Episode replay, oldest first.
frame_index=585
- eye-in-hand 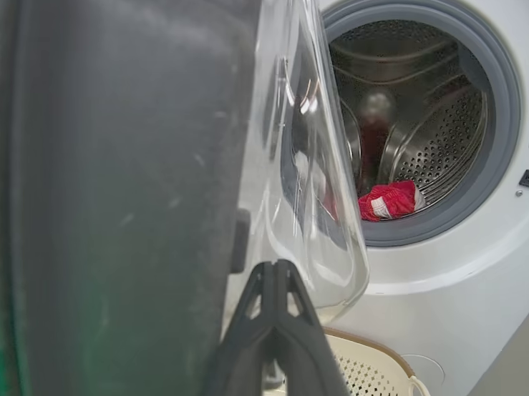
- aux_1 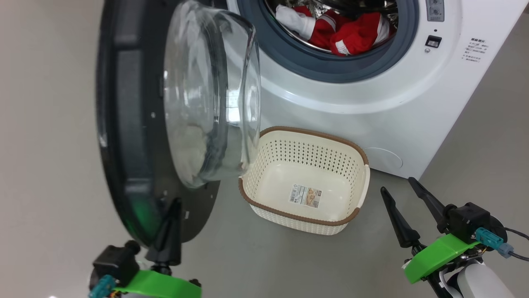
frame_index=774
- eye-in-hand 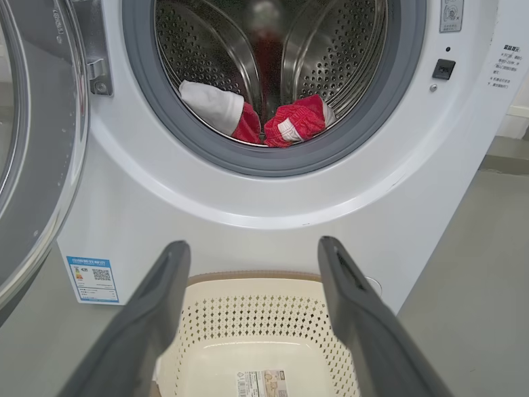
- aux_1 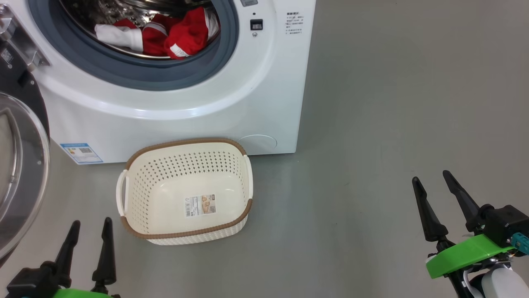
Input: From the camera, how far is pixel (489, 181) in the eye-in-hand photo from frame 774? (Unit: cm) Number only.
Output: 118.0
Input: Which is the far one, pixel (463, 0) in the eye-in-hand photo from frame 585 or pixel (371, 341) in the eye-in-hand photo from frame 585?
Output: pixel (371, 341) in the eye-in-hand photo from frame 585
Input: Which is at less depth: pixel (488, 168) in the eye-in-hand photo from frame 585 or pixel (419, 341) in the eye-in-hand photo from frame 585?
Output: pixel (488, 168) in the eye-in-hand photo from frame 585
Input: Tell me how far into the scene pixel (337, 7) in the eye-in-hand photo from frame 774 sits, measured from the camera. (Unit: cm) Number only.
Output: 60.3
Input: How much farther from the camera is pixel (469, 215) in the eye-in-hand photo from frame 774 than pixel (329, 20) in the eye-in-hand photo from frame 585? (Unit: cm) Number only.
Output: 55.3
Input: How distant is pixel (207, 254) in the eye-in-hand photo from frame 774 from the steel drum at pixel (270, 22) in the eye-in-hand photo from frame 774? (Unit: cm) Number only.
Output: 44.9
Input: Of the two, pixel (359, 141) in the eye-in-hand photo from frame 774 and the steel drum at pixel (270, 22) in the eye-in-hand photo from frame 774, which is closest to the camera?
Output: pixel (359, 141) in the eye-in-hand photo from frame 774
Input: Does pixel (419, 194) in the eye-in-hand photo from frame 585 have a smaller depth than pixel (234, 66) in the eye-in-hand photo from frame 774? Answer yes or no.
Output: Yes.
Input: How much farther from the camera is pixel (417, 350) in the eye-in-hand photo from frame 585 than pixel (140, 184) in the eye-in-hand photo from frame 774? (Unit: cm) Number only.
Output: 12.7
